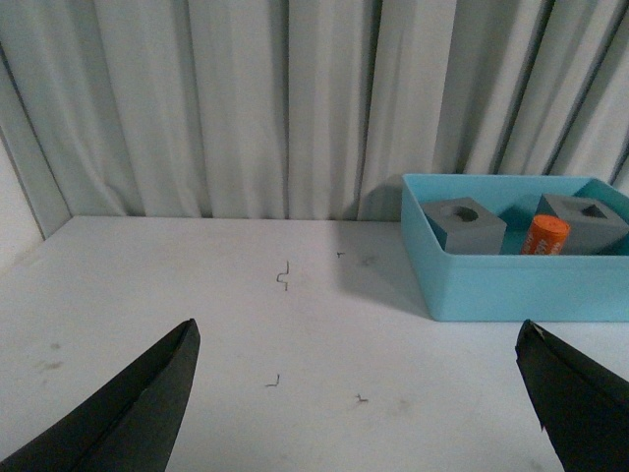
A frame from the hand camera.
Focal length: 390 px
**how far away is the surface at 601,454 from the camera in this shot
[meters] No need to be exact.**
0.07

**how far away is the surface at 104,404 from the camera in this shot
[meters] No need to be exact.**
0.07

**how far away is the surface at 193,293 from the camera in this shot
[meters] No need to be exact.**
0.52

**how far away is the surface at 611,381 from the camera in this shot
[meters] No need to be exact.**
0.08

